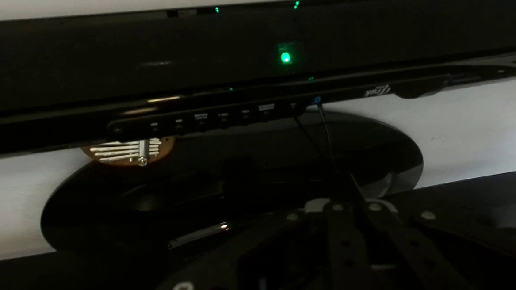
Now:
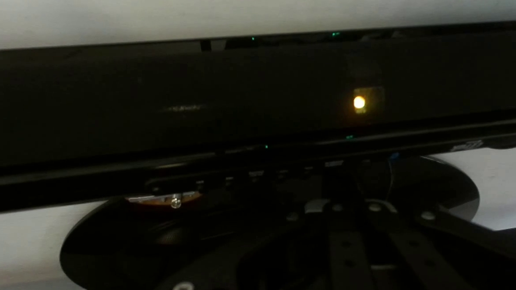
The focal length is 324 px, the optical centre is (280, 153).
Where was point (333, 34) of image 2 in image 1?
[265, 4]
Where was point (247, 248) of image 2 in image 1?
on the gripper
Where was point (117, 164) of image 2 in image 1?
[82, 109]
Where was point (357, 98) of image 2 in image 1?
[283, 54]
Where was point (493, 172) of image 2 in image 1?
[433, 133]
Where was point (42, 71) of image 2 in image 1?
[15, 38]
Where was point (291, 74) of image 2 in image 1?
[227, 35]
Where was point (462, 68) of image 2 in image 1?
[372, 28]
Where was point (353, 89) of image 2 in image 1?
[277, 44]
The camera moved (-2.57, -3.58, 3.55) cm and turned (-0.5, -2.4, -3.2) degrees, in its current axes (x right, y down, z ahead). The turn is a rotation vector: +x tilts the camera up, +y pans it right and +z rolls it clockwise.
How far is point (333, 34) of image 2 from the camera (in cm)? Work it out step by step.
Same point in image 1: (265, 4)
Lens distortion: small
Corrected for the turn = (265, 4) rotated by (0.5, 2.4, 3.2) degrees = (287, 0)
Shift in x = 287 - 333 = -46 px
Pixels from centre = 287 - 280 = 7 px
Depth = (focal length · move right - pixels from centre · move ahead) / shift = (324 · (-2.57) - 7 · 3.55) / (-46) = (-832.68 - 24.85) / (-46) = -857.53 / (-46) = 18.6 cm
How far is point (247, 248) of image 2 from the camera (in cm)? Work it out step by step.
Same point in image 1: it moves with the camera, so can't triangulate
Depth ≈ 10.2 cm
